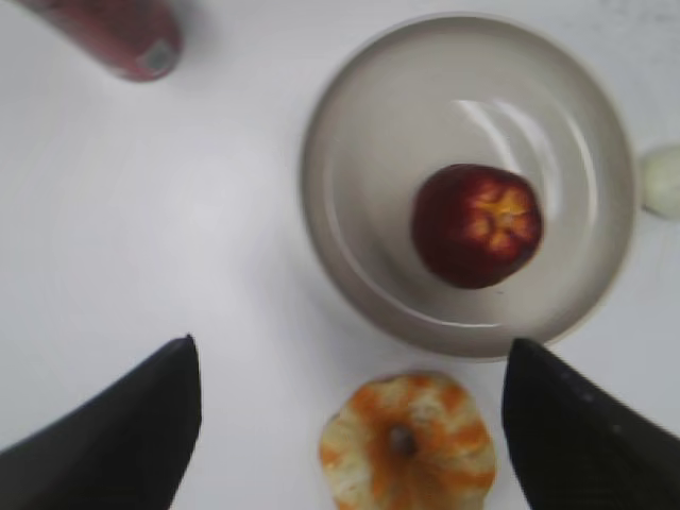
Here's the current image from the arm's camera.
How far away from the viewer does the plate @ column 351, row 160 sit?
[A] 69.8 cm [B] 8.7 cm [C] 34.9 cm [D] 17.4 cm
[C] 34.9 cm
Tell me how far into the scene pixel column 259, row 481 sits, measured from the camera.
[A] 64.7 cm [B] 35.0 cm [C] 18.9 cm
[B] 35.0 cm
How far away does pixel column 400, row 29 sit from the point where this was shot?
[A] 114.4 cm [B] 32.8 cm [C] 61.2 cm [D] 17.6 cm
[B] 32.8 cm
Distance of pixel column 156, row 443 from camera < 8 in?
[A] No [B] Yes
[B] Yes
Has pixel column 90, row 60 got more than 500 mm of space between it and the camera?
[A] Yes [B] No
[B] No
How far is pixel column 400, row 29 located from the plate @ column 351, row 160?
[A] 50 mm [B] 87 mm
[B] 87 mm
